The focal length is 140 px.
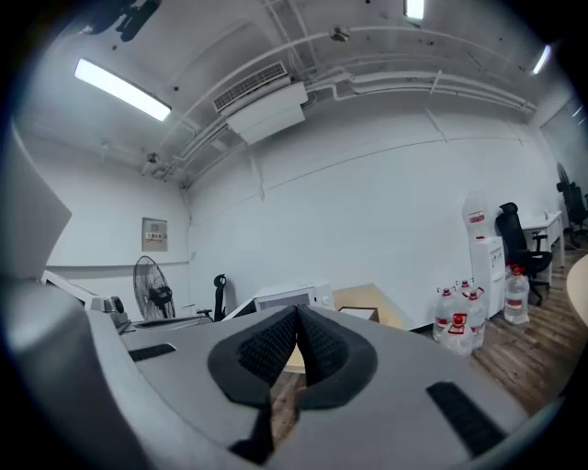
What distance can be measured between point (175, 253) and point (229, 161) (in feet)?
6.711

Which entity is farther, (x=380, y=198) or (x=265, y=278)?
(x=265, y=278)

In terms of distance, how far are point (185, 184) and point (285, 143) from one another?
2349 mm

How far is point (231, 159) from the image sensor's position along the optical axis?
2.297m

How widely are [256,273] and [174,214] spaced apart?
2177 millimetres

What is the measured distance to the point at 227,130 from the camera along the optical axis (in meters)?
1.769

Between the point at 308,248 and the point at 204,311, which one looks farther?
the point at 204,311

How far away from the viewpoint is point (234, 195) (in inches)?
84.97

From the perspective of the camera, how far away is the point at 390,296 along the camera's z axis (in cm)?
129.6

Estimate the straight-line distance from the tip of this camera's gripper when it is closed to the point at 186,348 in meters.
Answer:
0.077

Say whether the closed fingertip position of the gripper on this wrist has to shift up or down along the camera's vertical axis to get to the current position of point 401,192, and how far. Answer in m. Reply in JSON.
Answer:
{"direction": "up", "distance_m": 0.553}

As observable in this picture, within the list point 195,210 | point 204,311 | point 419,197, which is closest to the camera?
point 419,197

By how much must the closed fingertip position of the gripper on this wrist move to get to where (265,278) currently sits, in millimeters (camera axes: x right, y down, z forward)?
(-416, 523, 1729)

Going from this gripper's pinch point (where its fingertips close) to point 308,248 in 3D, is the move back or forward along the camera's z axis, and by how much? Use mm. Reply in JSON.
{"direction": "forward", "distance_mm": 1561}

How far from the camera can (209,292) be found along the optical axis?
2208 mm

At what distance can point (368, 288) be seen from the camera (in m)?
1.243

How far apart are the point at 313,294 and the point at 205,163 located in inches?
122.82

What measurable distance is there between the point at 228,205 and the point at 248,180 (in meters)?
0.541

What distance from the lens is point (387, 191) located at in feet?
4.591

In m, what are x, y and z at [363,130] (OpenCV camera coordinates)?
(0.897, -1.433, 1.533)

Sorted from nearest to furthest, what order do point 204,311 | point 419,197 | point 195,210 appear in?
point 419,197
point 204,311
point 195,210

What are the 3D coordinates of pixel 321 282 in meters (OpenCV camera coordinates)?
(0.141, 0.272, 0.800)

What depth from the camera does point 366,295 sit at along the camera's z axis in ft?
3.613

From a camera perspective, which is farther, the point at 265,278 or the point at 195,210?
the point at 195,210

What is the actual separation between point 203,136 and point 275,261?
88.60 inches

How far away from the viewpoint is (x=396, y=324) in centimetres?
55.1

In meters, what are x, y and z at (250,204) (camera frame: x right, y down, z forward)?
(-0.704, -0.483, 2.023)
